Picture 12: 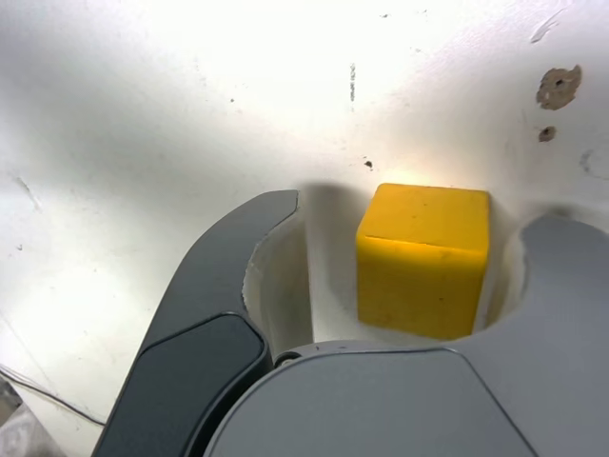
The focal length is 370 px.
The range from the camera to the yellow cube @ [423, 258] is 11.4cm.
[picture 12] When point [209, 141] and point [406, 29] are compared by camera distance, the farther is point [209, 141].
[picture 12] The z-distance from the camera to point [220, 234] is 9.8cm.
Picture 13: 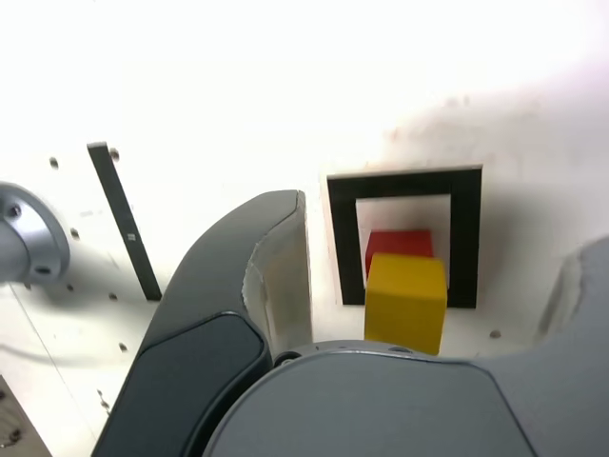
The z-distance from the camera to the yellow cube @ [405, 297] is 18.9cm.
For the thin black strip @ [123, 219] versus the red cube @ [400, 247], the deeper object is the thin black strip.
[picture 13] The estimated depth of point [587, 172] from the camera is 21.4cm.
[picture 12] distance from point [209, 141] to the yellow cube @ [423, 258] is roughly 10.9cm
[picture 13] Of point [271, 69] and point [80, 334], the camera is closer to point [271, 69].
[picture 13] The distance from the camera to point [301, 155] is 25.3cm.
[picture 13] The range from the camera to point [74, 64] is 26.7cm.
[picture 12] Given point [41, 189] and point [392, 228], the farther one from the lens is point [41, 189].
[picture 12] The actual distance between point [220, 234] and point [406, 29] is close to 8.8cm.
